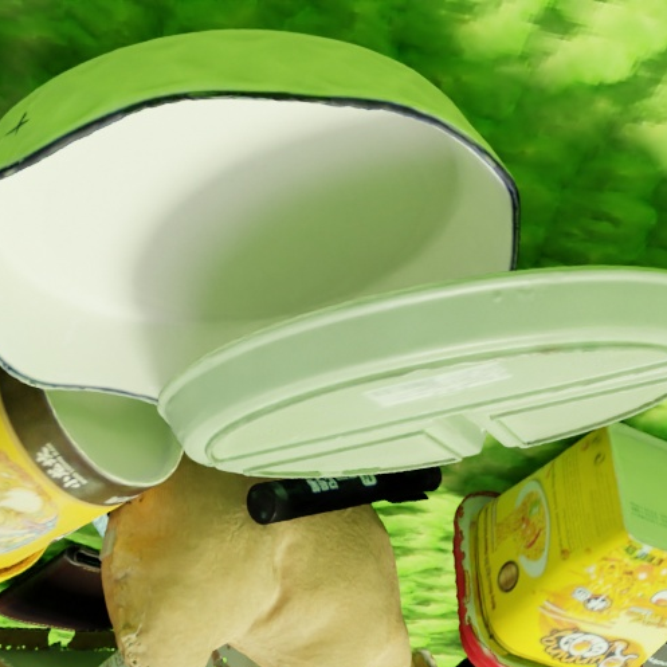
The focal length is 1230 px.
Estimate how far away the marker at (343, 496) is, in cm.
61.7
